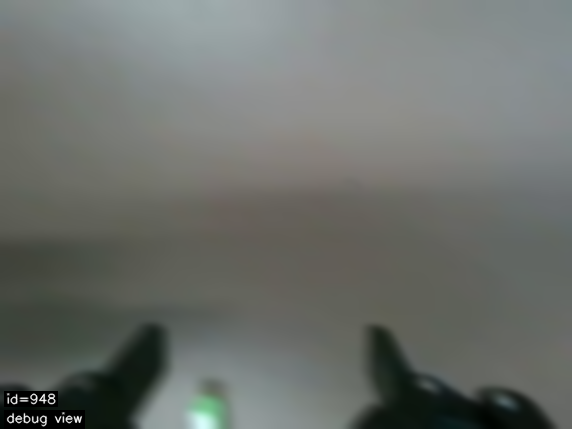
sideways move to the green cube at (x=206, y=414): 2.5 inches to the left
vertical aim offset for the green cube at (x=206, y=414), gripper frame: 5.2 inches down
